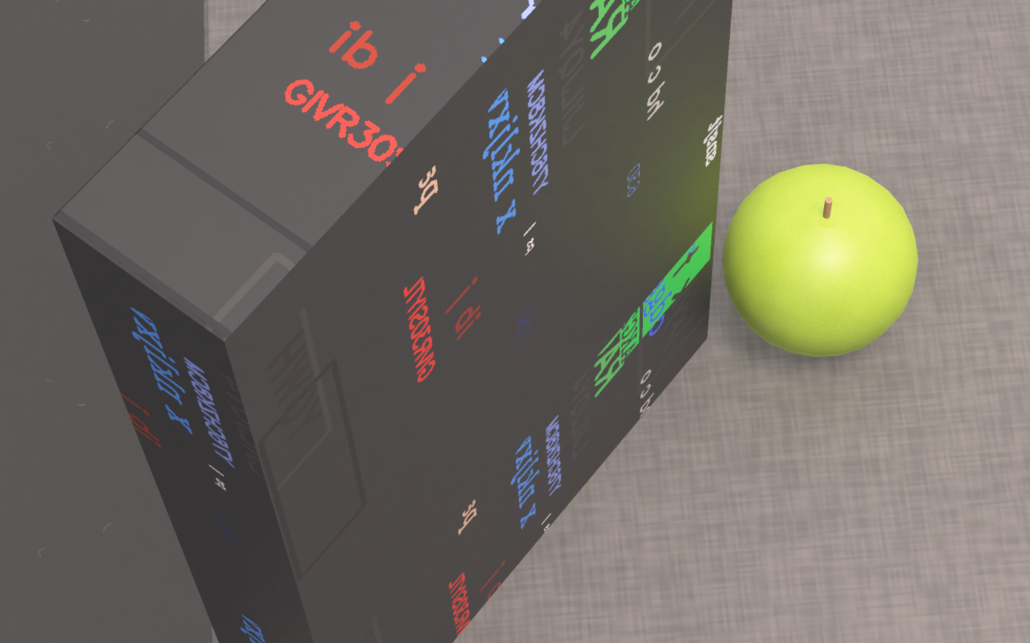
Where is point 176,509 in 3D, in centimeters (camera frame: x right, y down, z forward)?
(-9.4, 5.2, 69.6)

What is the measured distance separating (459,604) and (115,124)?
100.8 centimetres

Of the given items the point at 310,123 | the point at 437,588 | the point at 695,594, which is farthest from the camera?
the point at 695,594

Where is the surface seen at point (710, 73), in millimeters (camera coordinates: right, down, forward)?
(56, -71, 715)

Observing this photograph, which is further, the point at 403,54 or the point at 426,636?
the point at 426,636

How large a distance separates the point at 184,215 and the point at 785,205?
32.0 centimetres

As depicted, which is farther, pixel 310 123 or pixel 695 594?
pixel 695 594

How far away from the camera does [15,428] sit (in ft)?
5.399

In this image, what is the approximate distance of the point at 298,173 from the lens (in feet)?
1.844

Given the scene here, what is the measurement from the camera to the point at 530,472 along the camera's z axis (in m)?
0.790

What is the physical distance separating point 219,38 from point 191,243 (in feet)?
1.312

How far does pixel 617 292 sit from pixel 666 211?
0.094 feet

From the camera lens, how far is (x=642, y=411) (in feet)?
2.818

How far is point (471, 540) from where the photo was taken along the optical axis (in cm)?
77.9

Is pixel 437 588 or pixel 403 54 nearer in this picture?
pixel 403 54

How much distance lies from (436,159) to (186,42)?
1.230 meters

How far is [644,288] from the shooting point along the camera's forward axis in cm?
77.9

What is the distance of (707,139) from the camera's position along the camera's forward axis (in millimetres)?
747

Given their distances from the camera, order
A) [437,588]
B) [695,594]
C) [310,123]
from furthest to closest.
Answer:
[695,594], [437,588], [310,123]

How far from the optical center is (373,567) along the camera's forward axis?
71.4 cm

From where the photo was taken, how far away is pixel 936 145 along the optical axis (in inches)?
35.82

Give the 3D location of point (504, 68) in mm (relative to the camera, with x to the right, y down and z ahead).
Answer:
(-3, -59, 587)

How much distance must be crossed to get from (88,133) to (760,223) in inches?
39.29
